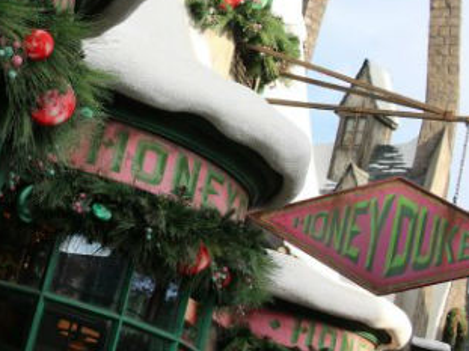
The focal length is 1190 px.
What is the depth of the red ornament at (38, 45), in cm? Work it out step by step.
Opposite edges: (22, 44), (55, 44)
True span ≈ 13.1 cm
Span in pixels = 55 - 22 = 33 px
Depth = focal length × true span / span in pixels = 1190 × 13.1 / 33 = 472.4 cm
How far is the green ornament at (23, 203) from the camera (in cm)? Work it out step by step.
Opposite edges: (27, 184), (25, 222)
True span ≈ 21.1 cm
Span in pixels = √((27 - 25)² + (222 - 184)²) = 38 px
Depth = focal length × true span / span in pixels = 1190 × 21.1 / 38 = 660.8 cm
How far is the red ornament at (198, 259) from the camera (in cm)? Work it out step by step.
Opposite edges: (206, 245), (184, 274)
True span ≈ 21.6 cm
Span in pixels = √((206 - 184)² + (274 - 245)²) = 36 px
Depth = focal length × true span / span in pixels = 1190 × 21.6 / 36 = 714.0 cm
